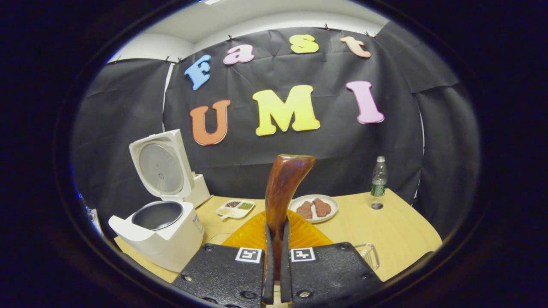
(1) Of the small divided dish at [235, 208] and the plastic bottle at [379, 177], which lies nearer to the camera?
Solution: The plastic bottle.
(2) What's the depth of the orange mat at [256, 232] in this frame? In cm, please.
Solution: 9.3cm.
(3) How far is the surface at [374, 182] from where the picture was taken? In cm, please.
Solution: 40.7cm.
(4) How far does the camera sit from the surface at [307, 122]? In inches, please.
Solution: 27.5in.
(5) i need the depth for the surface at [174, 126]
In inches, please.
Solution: 32.1in.
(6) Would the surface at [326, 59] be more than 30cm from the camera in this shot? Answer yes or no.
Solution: Yes.
